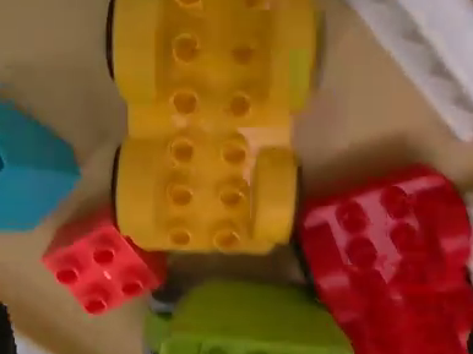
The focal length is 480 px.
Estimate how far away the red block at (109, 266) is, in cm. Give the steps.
Real span ≈ 3.7 cm
Endpoints: (68, 223), (138, 296)
Span in the image = √((138 − 68)² + (296 − 223)²) = 101 px
Depth = focal length × real span ÷ span in the image = 480 × 3.7 ÷ 101 = 17.6 cm
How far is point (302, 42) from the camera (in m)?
0.135
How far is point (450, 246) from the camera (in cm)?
16.6
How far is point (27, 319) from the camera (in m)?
0.200
